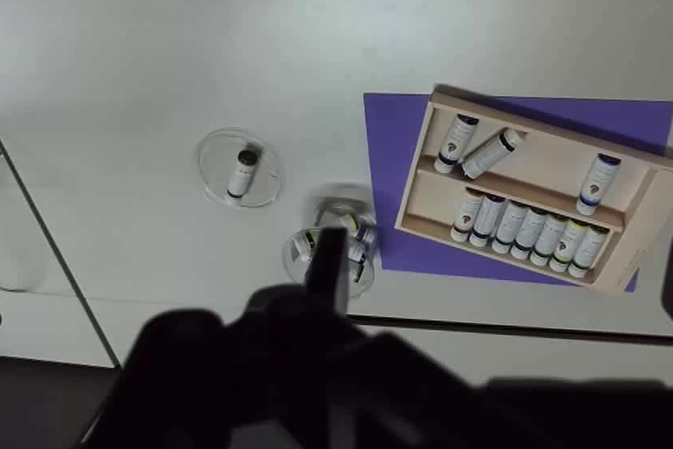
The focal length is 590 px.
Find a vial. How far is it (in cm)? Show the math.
Location: (498, 148)
Edge pixels: (464, 173), (518, 132)
Size in the image = √((518 − 464)² + (173 − 132)²) = 68 px
True size ≈ 7.6 cm
Distance from the camera = focal length × true size ÷ size in the image = 590 × 7.6 ÷ 68 = 65.9 cm
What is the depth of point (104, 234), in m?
0.869
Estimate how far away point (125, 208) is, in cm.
83.3
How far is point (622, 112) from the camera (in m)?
0.619
